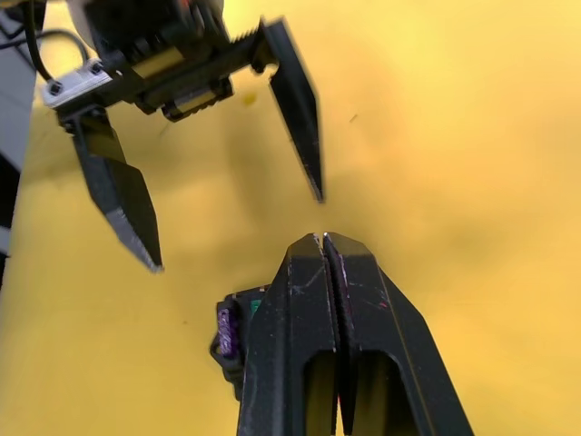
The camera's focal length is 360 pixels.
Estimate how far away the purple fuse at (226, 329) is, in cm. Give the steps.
Real span ≈ 2.1 cm
Opposite edges: (226, 309), (228, 357)
Span in the image = √((228 - 226)² + (357 - 309)²) = 48 px
Depth = focal length × real span / span in the image = 360 × 2.1 / 48 = 15.8 cm
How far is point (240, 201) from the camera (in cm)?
21.3
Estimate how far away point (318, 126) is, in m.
0.154
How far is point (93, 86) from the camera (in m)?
0.150
